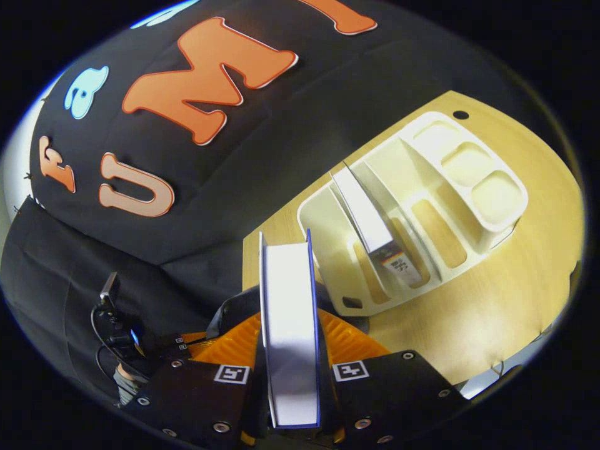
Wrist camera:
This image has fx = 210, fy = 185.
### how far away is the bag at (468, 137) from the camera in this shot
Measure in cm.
No bag in view, so I can't say.

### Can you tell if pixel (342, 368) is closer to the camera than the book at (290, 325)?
yep

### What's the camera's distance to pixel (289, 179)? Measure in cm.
66.2 cm

